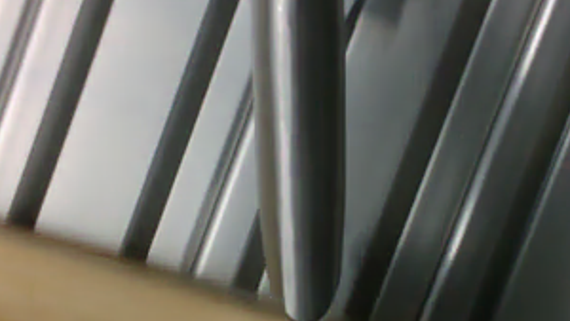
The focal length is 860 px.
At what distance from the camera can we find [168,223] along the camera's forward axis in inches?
11.53

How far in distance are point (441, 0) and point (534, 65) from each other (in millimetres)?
37

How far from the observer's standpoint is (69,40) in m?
0.29

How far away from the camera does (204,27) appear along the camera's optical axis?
0.29 meters

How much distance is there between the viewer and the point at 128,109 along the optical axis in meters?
0.29

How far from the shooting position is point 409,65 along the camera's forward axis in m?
0.28

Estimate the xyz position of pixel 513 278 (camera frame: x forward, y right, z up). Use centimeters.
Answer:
(28.4, 7.7, -3.9)

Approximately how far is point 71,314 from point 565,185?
0.547ft

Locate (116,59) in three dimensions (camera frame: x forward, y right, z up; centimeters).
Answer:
(29.1, -5.6, 3.4)

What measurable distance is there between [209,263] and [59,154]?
0.205 feet

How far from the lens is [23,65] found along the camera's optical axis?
0.966ft

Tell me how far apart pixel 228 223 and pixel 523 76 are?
0.360ft

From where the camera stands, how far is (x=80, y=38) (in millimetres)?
293

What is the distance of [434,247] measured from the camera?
11.25 inches

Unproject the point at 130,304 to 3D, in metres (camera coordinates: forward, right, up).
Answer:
(0.277, -0.050, -0.046)

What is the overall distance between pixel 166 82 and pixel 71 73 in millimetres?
32

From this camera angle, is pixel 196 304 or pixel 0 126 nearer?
pixel 196 304

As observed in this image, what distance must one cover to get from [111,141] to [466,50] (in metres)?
0.12

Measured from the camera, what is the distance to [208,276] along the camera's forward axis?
29.2cm
